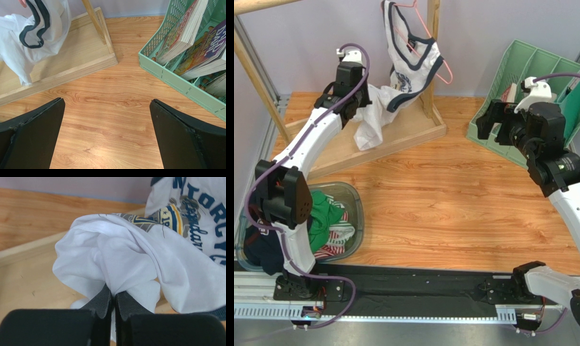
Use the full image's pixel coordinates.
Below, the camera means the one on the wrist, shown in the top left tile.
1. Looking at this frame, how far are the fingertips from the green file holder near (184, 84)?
I'd put it at 12.0 in.
